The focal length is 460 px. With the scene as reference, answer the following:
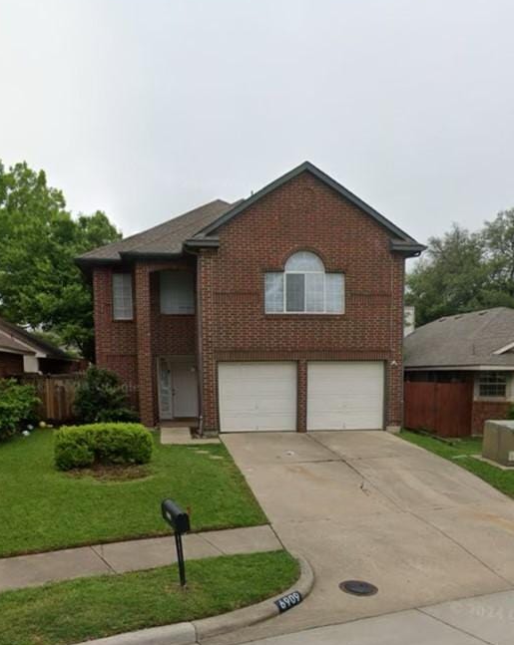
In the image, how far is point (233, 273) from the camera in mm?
13232

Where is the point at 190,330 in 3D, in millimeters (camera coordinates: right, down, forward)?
(-2233, 265, 15473)

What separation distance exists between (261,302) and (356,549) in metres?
8.31

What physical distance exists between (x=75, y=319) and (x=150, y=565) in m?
17.7

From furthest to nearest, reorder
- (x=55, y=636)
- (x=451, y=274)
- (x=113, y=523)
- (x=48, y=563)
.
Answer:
(x=451, y=274), (x=113, y=523), (x=48, y=563), (x=55, y=636)

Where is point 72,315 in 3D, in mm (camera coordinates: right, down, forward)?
(-8391, -320, 21078)

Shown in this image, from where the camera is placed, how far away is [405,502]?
781 centimetres

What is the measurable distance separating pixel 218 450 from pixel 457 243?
32526mm

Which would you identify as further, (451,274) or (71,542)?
(451,274)

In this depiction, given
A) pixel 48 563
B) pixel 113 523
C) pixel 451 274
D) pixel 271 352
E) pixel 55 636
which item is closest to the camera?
pixel 55 636

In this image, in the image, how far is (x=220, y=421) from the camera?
519 inches

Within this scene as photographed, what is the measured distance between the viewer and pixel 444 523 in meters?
6.92

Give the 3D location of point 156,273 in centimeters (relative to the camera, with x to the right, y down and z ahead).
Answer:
(-334, -162, 1536)

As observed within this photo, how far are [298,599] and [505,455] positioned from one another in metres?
7.40

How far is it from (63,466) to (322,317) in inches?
313

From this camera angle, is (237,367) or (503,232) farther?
(503,232)

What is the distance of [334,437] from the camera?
1274 cm

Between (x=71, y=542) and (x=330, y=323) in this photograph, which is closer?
(x=71, y=542)

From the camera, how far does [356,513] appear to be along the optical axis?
23.8 feet

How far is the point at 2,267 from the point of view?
2362cm

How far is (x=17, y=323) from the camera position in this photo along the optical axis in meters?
25.2

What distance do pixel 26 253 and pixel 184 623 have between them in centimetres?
2131

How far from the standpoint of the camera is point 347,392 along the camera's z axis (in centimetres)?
1381
